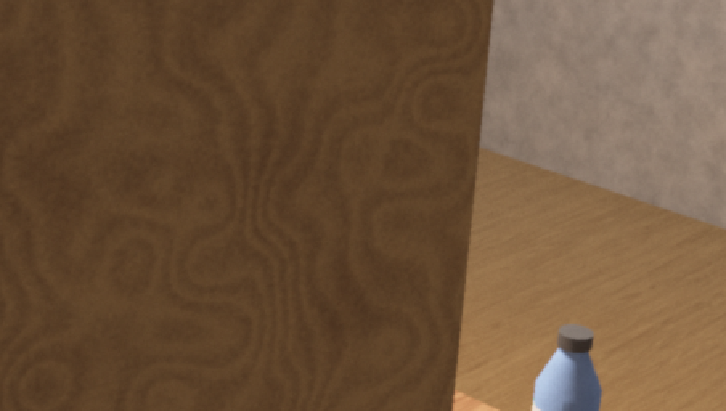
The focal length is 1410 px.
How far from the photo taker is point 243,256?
1.420 feet

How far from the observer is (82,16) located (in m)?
0.38

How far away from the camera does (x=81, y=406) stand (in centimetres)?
41.8

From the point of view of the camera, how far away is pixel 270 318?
44.7 centimetres

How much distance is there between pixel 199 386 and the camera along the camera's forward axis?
44.0 cm

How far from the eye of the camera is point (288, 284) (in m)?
0.45
